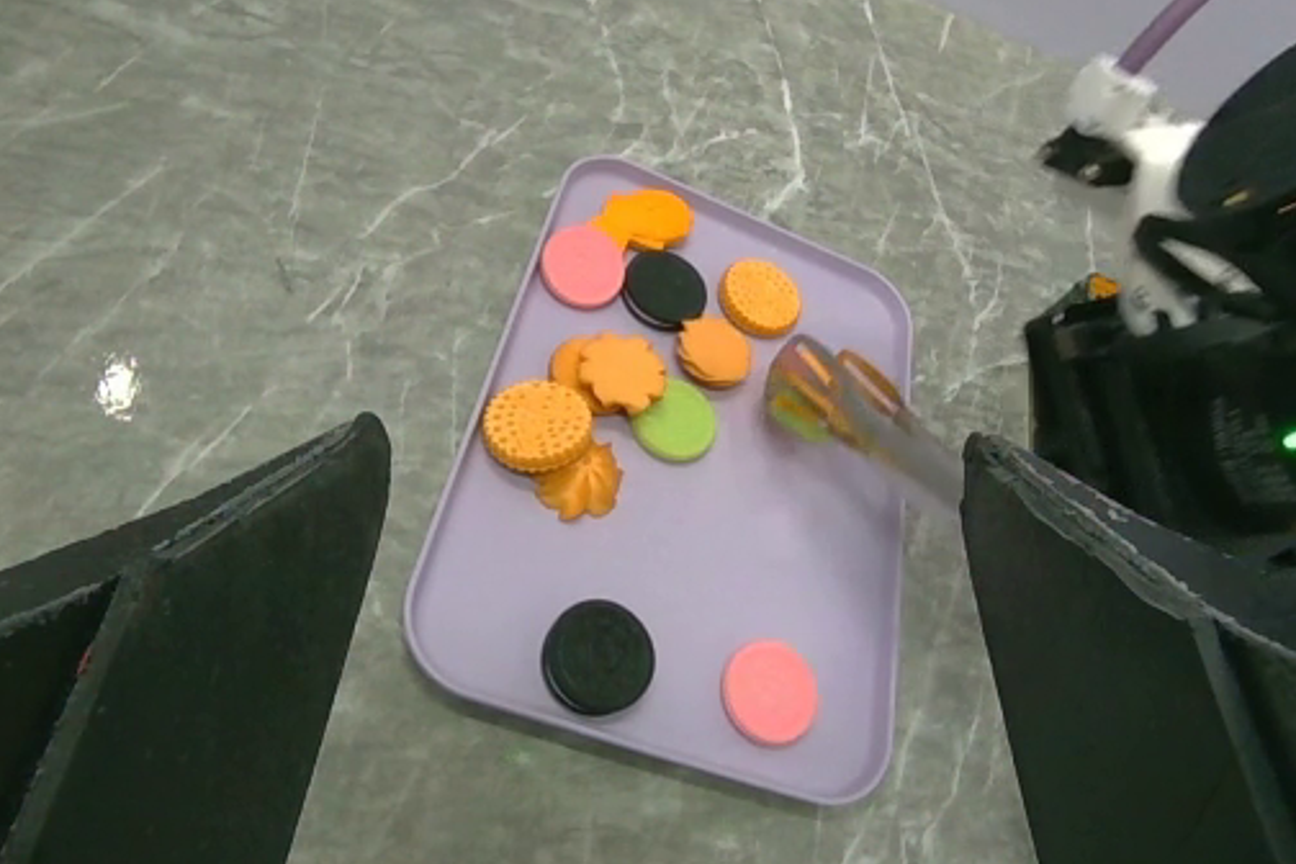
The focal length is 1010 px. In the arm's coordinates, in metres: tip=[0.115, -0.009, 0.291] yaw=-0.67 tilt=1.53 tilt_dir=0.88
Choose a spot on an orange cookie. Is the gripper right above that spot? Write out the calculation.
Orange cookie: pixel (759, 299)
Where the gripper would land: (360, 812)
Error right in the image ≈ 0.153 m
Error up in the image ≈ 0.272 m
Image right, in the arm's axes = (cos(yaw), sin(yaw)) = (cos(-0.67), sin(-0.67)) = (0.784, -0.621)
Image up, in the arm's axes = (-sin(yaw), cos(yaw)) = (0.621, 0.784)
Move = error right × image right + error up × image up = 0.153 × (0.784, -0.621) + 0.272 × (0.621, 0.784) = (0.289, 0.118) m
Target = tip + move = (0.115, -0.009) + (0.289, 0.118) = (0.404, 0.109) m
Length of the move = √(0.289² + 0.118²) = 0.312 m
Lined up (within 0.02 m)? 0.312 ≥ 0.02, so no
